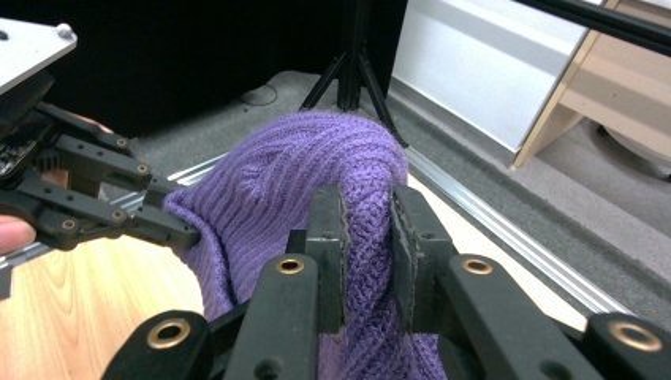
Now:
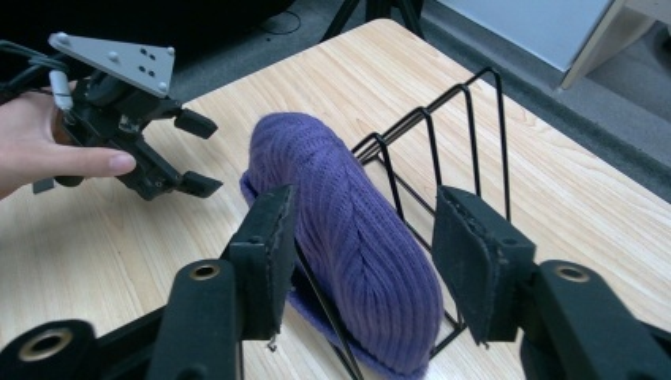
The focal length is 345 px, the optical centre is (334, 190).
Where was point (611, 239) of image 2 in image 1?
hidden
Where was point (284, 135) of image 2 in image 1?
moved
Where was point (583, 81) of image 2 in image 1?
[532, 160]
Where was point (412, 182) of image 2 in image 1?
hidden
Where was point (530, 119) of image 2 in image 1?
[470, 231]
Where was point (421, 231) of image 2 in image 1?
hidden
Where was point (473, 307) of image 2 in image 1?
on the gripper
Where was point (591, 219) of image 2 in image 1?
hidden
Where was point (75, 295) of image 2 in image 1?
out of view
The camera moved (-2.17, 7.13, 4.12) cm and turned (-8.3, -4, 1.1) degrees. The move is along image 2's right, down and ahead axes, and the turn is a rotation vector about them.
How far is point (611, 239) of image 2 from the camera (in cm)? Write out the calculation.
Same point in image 1: hidden, so can't triangulate
Depth ~ 33.0 cm
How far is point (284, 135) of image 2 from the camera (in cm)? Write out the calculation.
Same point in image 1: it moved, so can't triangulate
Depth ~ 18.1 cm
